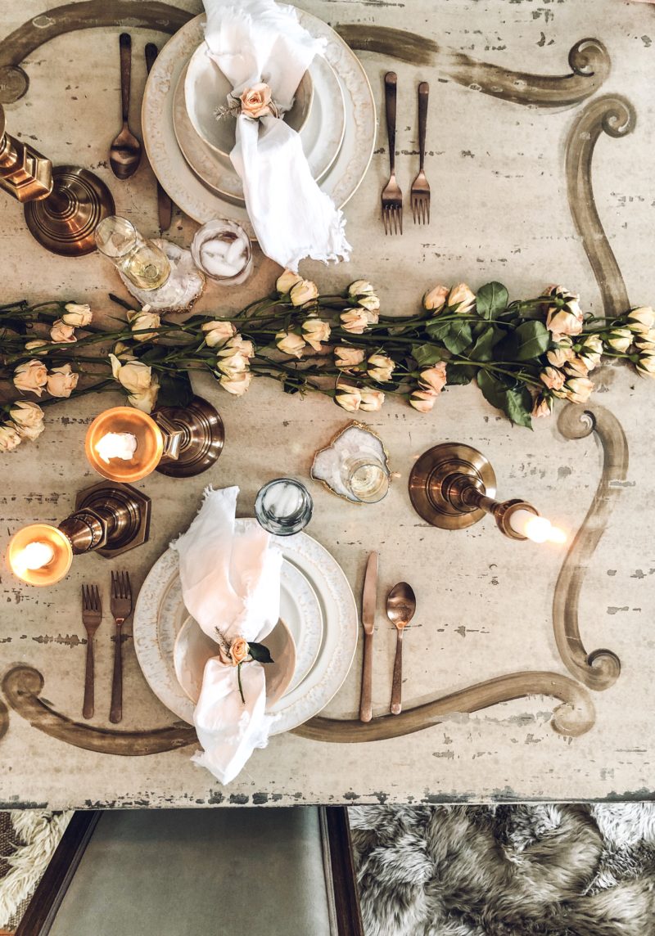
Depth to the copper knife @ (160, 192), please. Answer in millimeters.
903 mm
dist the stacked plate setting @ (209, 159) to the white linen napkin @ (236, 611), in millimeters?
547 mm
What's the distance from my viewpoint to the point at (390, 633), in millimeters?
957 mm
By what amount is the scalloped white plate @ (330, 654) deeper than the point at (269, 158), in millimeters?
131 mm
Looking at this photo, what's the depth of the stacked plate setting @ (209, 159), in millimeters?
865 mm
